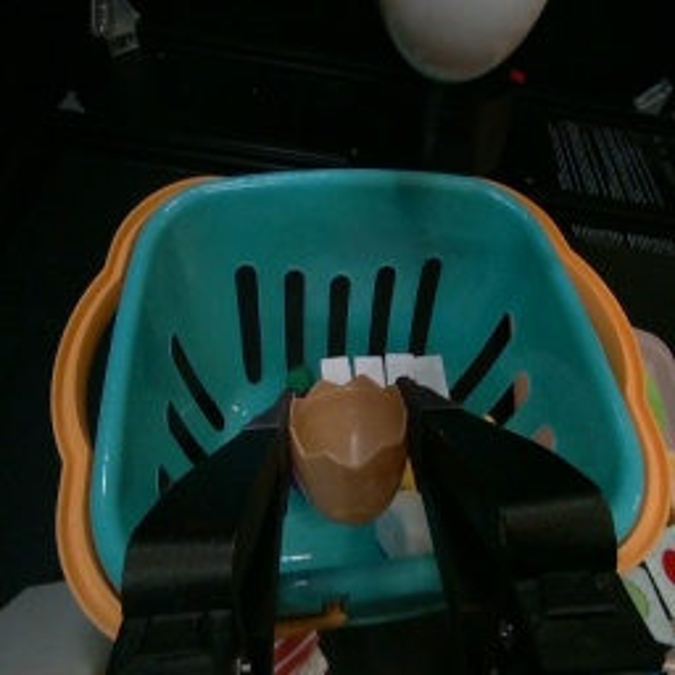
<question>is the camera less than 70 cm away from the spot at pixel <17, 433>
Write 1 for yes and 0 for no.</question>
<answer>1</answer>
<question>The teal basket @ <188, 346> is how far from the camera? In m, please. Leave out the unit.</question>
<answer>0.272</answer>
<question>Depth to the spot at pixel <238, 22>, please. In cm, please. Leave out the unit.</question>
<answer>57.7</answer>
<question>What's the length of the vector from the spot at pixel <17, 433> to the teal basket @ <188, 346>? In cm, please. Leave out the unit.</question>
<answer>15.7</answer>
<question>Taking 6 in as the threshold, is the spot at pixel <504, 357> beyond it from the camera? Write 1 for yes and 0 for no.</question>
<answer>1</answer>
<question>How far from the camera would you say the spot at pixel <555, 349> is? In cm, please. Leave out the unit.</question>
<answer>23.3</answer>
